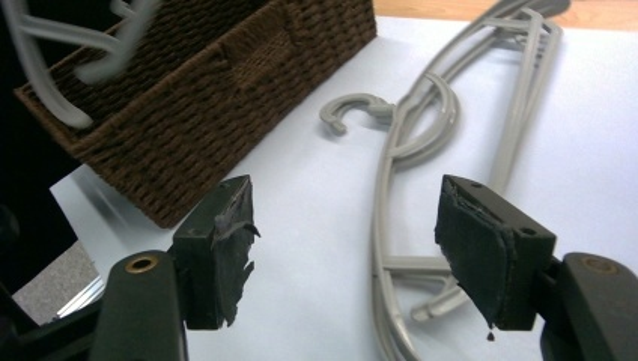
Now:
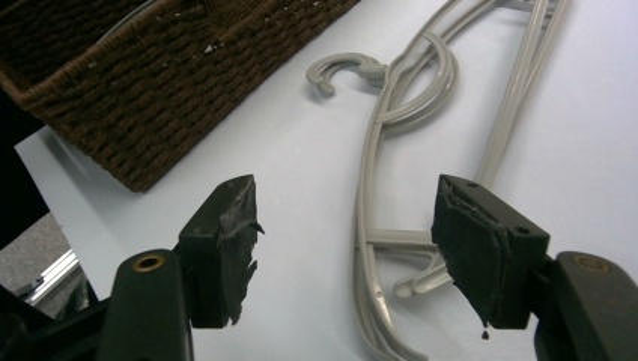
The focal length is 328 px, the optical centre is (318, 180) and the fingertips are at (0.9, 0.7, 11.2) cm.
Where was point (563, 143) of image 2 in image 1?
[562, 172]
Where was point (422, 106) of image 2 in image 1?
[428, 140]
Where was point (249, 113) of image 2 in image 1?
[267, 151]
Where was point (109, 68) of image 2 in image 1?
[146, 118]
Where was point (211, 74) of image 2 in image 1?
[233, 118]
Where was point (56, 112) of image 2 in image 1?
[101, 158]
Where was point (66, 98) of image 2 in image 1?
[109, 146]
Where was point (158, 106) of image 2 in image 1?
[186, 148]
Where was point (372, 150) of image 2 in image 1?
[384, 182]
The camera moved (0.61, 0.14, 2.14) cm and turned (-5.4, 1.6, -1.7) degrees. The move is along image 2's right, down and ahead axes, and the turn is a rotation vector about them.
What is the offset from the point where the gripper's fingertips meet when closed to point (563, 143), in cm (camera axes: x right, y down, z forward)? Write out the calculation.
Match in image 1: (562, 172)
Lens distortion: small
With the camera's turn undone = (562, 172) rotated by (5.4, -1.6, 1.7) degrees = (550, 148)
Shift in x = 550 - 563 = -13 px
Pixels from centre = 550 - 318 = 232 px
Depth = (focal length * move right - pixels from centre * move ahead) / shift = (328 * 0.61 - 232 * 2.14) / (-13) = (200.08 - 496.48) / (-13) = -296.4 / (-13) = 22.8 cm
Right of the camera: about 17.2 cm
Down from the camera: about -2.6 cm
Offset = (right, down, depth) - fingertips = (17.2, -2.6, 22.8) - (0.9, 0.7, 11.2) = (16.3, -3.3, 11.6) cm
If I closed now, would that point be between the fingertips? no
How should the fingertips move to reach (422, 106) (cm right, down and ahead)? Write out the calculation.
Match in image 1: (428, 140)
Lens distortion: small
With the camera's turn undone = (428, 140) rotated by (5.4, -1.6, 1.7) degrees = (421, 112)
Shift in y = 112 - 106 = 6 px, too small to triangulate
Estimated depth: about 26.6 cm
Right of the camera = (x - centre x) * depth / focal length = (422 - 318) * 26.6 / 328 = 8.4 cm
Down from the camera = (y - centre y) * depth / focal length = (106 - 180) * 26.6 / 328 = -6.0 cm
Offset = (right, down, depth) - fingertips = (8.4, -6.0, 26.6) - (0.9, 0.7, 11.2) = (7.5, -6.7, 15.4) cm
If I closed now, would that point be between the fingertips? no
